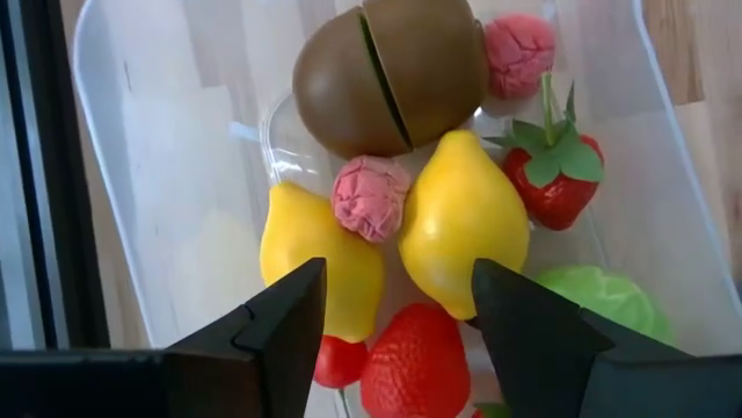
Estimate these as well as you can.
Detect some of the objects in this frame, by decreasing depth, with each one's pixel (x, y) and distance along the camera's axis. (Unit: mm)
- clear plastic container: [189, 109], 176 mm
- red toy strawberry: [340, 364], 133 mm
- red toy strawberry: [416, 367], 123 mm
- yellow toy lemon: [302, 224], 123 mm
- pink crumpled ball: [519, 47], 119 mm
- red toy strawberry: [555, 170], 116 mm
- pink crumpled ball: [369, 193], 115 mm
- yellow toy lemon: [462, 208], 111 mm
- brown toy kiwi: [382, 78], 111 mm
- green toy vegetable: [616, 297], 110 mm

